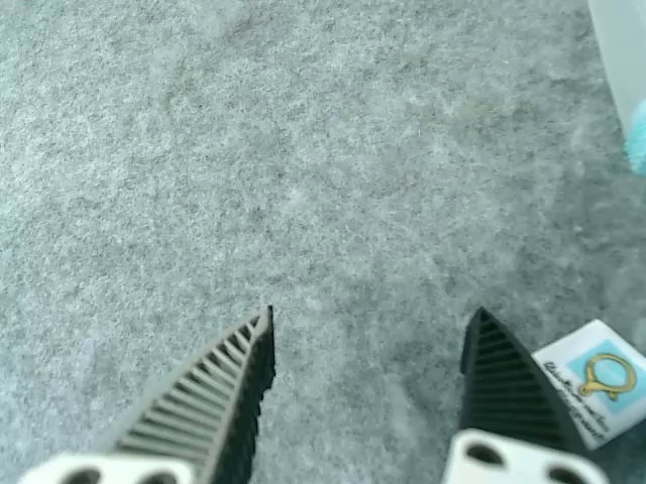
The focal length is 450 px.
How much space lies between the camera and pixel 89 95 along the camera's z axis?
224 millimetres

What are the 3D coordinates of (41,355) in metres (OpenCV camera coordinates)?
(-0.118, 0.046, 0.192)

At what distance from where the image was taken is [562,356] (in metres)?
0.13

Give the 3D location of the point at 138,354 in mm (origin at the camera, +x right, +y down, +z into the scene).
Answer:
(-71, 42, 177)

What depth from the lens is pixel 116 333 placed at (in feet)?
0.60

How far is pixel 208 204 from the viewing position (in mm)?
186

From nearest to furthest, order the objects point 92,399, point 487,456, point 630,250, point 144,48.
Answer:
1. point 487,456
2. point 630,250
3. point 92,399
4. point 144,48

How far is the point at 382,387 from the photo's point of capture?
0.15 m

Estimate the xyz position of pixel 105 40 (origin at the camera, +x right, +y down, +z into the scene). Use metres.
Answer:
(-0.110, -0.104, 0.231)

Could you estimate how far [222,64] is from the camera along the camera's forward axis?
8.01 inches

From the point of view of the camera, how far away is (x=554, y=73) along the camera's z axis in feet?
0.51

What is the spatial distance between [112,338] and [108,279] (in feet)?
0.08

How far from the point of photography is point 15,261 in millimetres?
210

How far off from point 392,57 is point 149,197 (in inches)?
4.54

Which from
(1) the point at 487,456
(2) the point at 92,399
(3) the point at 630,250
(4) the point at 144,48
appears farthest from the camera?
(4) the point at 144,48

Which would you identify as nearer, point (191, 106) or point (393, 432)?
point (393, 432)

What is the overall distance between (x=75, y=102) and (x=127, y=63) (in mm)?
33

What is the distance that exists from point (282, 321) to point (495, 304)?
7.2 centimetres

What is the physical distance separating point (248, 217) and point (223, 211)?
0.039 feet

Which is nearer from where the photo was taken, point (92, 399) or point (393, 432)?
point (393, 432)

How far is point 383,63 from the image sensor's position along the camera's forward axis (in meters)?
0.18

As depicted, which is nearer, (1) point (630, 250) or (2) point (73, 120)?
(1) point (630, 250)
